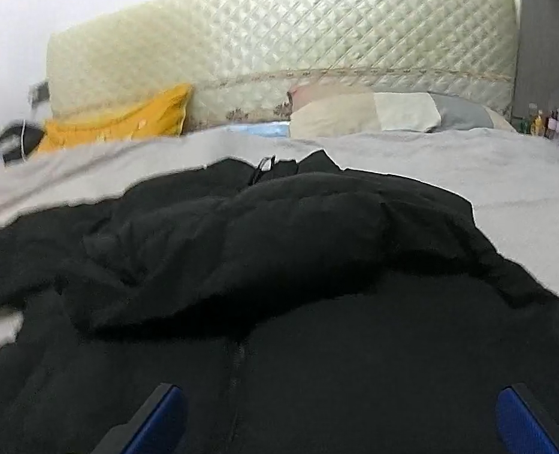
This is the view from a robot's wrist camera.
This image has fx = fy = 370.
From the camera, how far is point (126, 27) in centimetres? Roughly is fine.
It's roughly 109 cm from the lens.
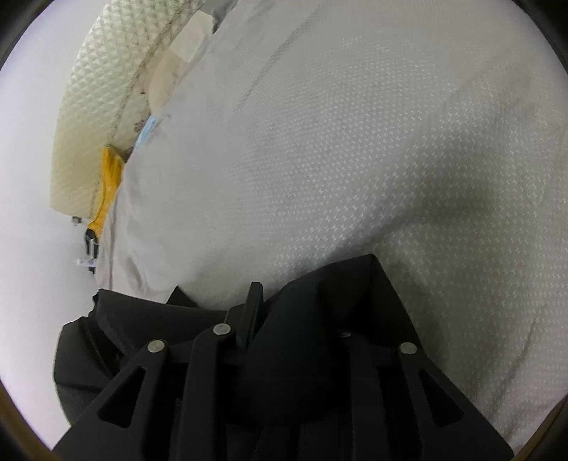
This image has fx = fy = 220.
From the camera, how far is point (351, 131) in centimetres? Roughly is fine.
It's roughly 14 cm from the lens.
